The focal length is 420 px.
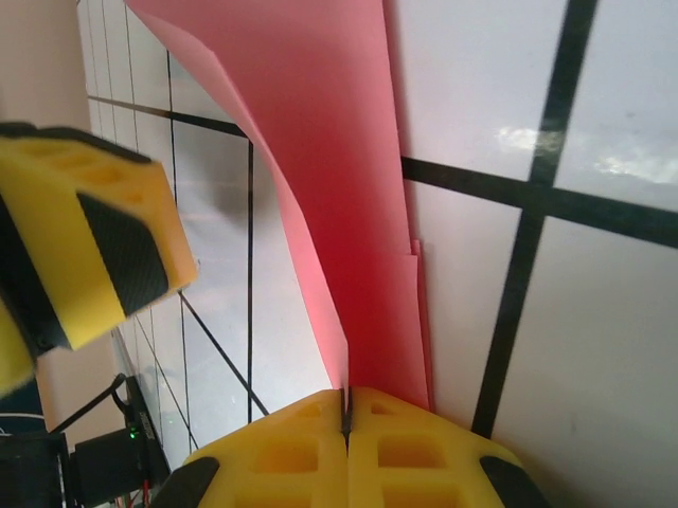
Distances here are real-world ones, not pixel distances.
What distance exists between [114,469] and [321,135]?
0.437 m

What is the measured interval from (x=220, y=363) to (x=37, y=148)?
12.2 centimetres

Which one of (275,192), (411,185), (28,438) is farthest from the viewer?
(28,438)

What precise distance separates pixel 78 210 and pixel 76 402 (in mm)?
761

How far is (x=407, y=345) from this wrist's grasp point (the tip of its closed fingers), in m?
0.024

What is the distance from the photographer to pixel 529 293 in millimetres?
62

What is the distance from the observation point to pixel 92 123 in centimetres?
52.3

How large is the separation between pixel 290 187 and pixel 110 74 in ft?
1.156

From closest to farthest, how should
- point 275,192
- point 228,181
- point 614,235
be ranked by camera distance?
point 614,235 < point 275,192 < point 228,181

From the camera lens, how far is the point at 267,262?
139 millimetres

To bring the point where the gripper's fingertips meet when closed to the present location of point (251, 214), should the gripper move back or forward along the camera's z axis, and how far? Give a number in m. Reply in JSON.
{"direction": "forward", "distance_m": 0.051}

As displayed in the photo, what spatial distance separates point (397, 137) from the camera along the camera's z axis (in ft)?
0.251

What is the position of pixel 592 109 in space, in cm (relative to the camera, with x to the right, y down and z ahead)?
(3.2, -1.9, 5.2)

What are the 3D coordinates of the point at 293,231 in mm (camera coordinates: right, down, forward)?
(-11, -7, 105)

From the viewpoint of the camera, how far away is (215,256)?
18.2 centimetres

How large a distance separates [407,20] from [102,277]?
0.267ft

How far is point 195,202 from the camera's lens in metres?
0.197

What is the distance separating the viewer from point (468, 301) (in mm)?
72

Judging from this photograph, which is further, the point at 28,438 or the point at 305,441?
the point at 28,438

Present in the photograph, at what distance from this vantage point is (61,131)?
4.69 inches

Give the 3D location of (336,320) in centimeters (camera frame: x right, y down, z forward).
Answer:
(0.0, 1.4, 9.2)

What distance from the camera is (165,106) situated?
218 mm

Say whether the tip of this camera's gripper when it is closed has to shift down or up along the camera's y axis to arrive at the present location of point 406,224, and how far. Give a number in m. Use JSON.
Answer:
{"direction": "up", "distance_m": 0.041}

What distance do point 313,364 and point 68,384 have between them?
72.9cm

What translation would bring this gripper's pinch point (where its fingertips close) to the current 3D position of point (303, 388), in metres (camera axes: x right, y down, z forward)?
(-0.013, 0.006, 0.036)

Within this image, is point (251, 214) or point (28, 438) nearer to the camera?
point (251, 214)

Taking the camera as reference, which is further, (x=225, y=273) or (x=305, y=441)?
(x=225, y=273)
